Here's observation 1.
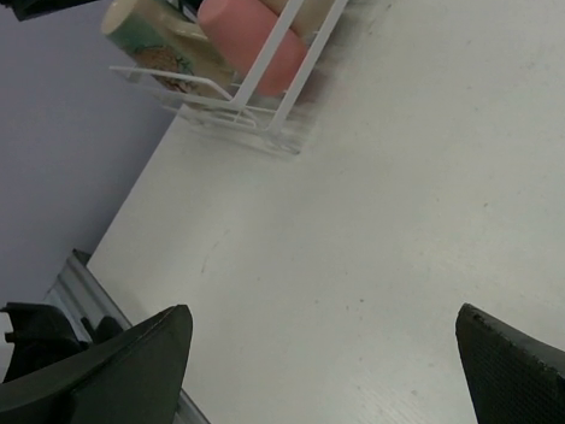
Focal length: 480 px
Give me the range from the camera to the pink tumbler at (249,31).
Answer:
about 49.0 cm
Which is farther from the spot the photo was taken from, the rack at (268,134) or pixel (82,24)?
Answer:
pixel (82,24)
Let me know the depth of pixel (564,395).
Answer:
about 7.5 cm
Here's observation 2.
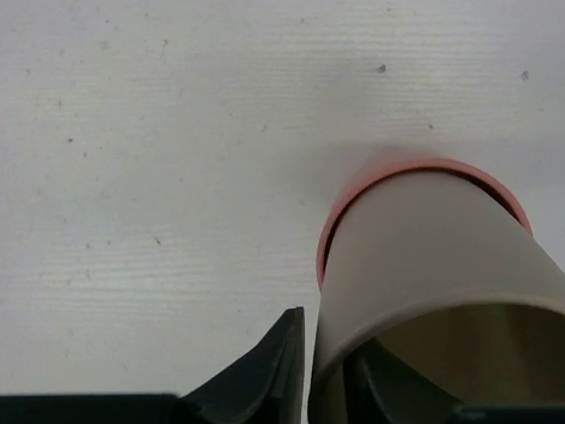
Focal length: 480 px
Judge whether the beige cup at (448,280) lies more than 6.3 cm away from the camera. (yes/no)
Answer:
yes
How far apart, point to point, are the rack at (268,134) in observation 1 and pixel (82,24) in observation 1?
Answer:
about 35.6 cm
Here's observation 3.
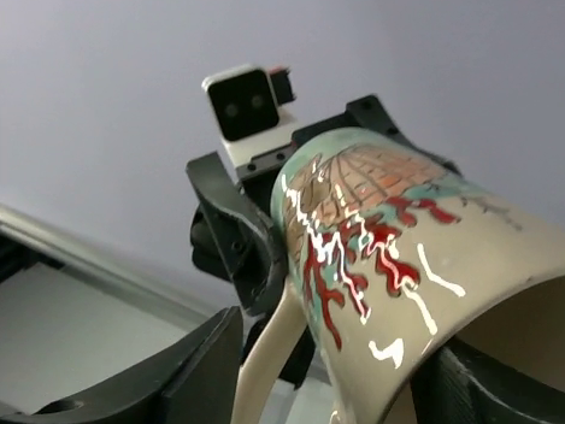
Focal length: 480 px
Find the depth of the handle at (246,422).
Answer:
about 15.3 cm
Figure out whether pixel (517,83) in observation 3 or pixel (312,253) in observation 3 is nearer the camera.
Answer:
pixel (312,253) in observation 3
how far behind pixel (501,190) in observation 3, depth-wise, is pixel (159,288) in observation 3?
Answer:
about 24.1 cm
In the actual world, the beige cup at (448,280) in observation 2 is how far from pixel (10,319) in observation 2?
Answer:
about 30.7 cm
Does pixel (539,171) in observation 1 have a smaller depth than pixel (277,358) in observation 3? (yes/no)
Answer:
no
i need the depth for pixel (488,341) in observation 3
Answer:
about 15.4 cm
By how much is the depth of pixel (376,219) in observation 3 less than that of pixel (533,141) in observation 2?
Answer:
10.7 cm
